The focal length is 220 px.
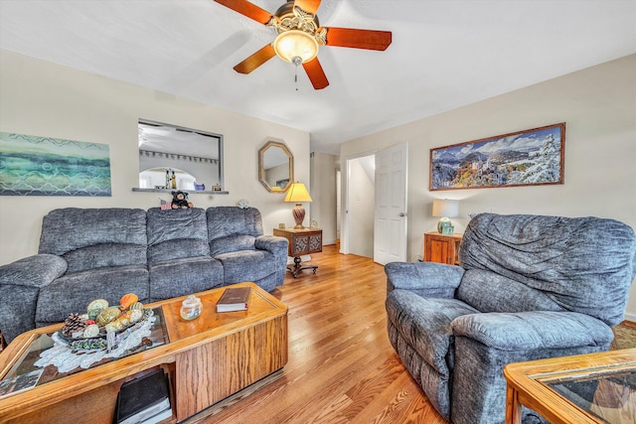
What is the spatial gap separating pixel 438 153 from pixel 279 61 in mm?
2436

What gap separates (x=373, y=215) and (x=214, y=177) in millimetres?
3047

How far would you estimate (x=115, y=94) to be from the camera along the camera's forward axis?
2.38 m

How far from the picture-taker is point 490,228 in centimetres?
147

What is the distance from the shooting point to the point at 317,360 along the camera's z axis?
145 cm

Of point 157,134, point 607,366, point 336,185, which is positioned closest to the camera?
point 607,366

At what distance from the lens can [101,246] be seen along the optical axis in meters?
2.04

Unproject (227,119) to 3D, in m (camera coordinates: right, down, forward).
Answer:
(-1.31, -1.34, 3.12)

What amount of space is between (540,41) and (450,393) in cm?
266

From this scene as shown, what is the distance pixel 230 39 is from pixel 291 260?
3.10 meters

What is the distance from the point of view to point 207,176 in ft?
9.90

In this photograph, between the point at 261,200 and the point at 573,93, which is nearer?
the point at 573,93

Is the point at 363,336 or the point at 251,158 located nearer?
the point at 363,336

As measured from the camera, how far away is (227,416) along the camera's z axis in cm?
107

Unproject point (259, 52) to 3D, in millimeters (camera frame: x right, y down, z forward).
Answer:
(-425, -1168, 1574)

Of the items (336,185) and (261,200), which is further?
(336,185)

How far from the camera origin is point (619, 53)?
6.20 feet

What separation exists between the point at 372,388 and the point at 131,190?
306 cm

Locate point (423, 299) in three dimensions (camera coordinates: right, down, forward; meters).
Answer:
(0.68, 0.56, 1.38)

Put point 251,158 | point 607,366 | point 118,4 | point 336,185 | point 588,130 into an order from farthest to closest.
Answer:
point 336,185, point 251,158, point 588,130, point 118,4, point 607,366

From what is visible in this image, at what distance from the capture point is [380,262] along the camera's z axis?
3809 mm

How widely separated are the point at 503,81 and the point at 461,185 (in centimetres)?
120

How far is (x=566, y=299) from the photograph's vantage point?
104 cm
